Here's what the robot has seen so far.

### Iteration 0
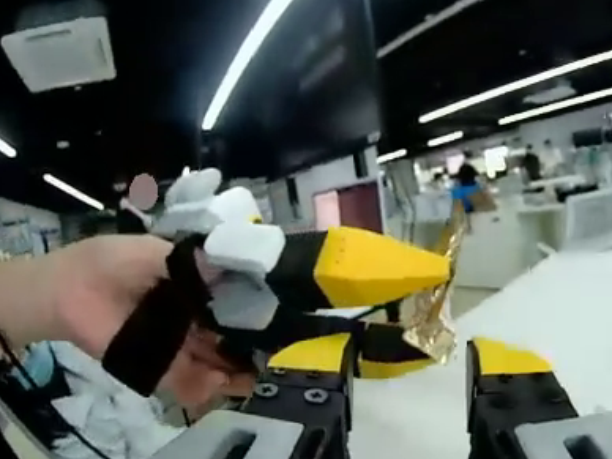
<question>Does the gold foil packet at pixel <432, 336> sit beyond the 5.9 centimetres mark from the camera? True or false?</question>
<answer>True.</answer>
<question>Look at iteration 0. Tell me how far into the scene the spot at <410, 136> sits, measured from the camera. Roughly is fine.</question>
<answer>501 centimetres.</answer>

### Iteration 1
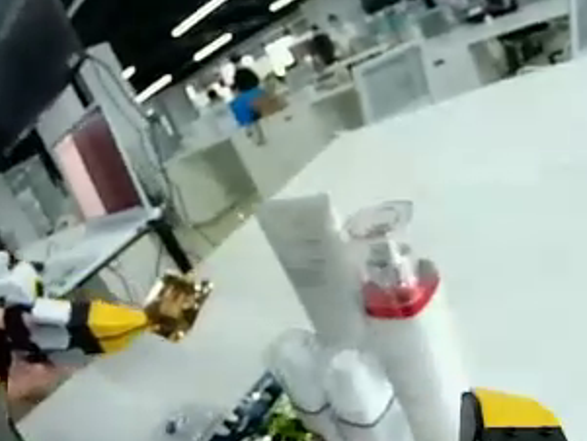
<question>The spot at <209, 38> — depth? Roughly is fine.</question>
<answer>494 centimetres.</answer>
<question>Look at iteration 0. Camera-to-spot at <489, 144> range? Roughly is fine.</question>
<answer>441 centimetres.</answer>
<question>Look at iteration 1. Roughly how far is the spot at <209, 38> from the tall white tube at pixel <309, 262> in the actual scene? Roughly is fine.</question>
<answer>538 centimetres.</answer>
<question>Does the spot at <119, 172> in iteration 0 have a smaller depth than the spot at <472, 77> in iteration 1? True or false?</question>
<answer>False.</answer>
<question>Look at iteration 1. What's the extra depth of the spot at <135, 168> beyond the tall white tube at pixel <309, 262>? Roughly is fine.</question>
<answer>50 centimetres.</answer>
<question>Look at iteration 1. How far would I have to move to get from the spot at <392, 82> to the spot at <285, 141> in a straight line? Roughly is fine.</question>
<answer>126 centimetres.</answer>
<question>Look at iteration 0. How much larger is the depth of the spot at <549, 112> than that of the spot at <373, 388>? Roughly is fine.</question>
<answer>331 centimetres.</answer>
